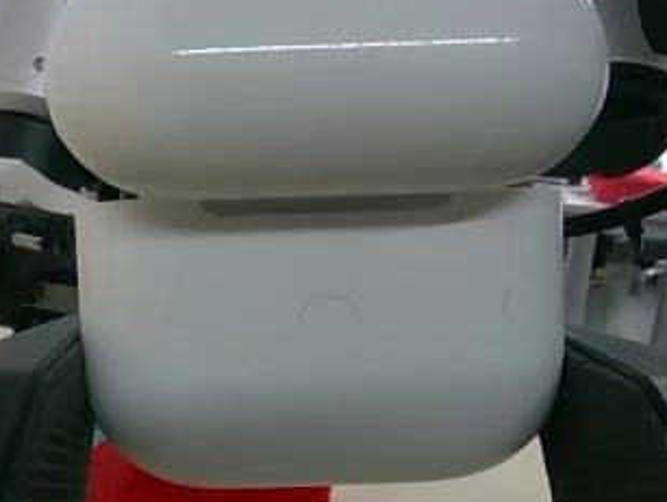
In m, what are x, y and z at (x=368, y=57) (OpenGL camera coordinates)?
(0.003, 0.017, -0.075)

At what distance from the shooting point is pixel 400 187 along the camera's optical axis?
0.267 ft

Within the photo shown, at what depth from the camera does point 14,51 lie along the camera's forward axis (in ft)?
0.883

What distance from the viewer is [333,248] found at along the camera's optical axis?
0.278 ft

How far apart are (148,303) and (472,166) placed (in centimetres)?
3.4

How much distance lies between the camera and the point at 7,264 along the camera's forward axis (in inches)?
9.01

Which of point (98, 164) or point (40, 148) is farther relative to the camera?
point (40, 148)

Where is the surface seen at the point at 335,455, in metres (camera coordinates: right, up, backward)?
(0.000, -0.021, -0.087)

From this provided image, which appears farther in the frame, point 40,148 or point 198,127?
point 40,148

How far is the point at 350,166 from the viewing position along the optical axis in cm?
7.8

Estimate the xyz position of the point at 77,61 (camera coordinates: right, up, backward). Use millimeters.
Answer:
(-23, 17, -76)

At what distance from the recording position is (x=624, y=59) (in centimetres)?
32.2

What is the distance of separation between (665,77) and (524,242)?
271 millimetres

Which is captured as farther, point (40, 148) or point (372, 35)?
point (40, 148)

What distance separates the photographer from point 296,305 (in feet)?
0.276

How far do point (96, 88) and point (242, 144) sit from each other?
14mm

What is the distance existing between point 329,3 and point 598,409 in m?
0.046

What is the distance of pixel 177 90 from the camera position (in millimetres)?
74

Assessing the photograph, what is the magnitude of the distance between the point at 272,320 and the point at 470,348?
0.020m

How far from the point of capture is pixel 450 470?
90mm
